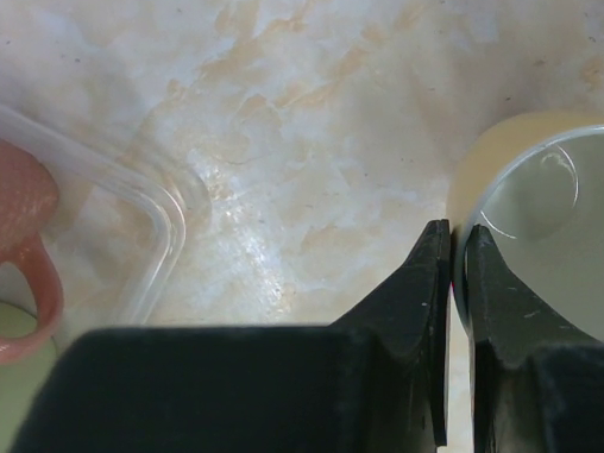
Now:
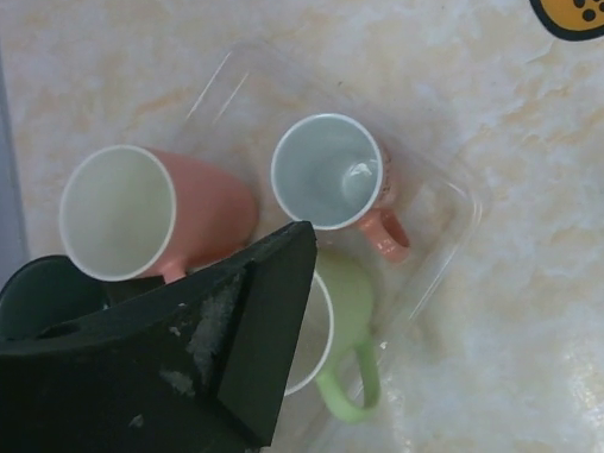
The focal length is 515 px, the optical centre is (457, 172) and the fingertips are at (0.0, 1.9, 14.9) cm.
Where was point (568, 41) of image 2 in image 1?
out of view
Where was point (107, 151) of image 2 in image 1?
out of view
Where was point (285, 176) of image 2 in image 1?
out of view
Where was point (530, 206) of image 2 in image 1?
[267, 201]
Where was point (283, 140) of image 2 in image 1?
out of view
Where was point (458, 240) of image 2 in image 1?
[166, 257]
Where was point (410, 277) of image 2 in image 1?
[107, 311]
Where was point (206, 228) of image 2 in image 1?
out of view
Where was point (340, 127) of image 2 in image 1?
out of view
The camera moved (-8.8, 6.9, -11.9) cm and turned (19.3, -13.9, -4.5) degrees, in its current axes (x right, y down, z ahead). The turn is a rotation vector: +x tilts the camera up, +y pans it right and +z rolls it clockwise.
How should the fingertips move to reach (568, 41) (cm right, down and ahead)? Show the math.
Match in image 1: out of view, so can't triangulate
Depth by eye: about 37.1 cm
Right of the camera = (x - centre x) * depth / focal length = (568 - 457) * 37.1 / 515 = 8.0 cm
Down from the camera = (y - centre y) * depth / focal length = (41 - 172) * 37.1 / 515 = -9.4 cm
Offset = (right, down, depth) - fingertips = (8.0, -9.4, 37.1) - (0.0, 1.9, 14.9) = (8.0, -11.3, 22.2) cm
If I closed now, would that point be between the fingertips? no
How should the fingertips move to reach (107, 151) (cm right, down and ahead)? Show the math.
Match in image 1: out of view, so can't triangulate
Depth by eye: about 30.5 cm
Right of the camera: about -21.0 cm
Down from the camera: about -1.3 cm
Offset = (right, down, depth) - fingertips = (-21.0, -1.3, 30.5) - (0.0, 1.9, 14.9) = (-21.0, -3.2, 15.6) cm
If I closed now, would that point be between the fingertips? no
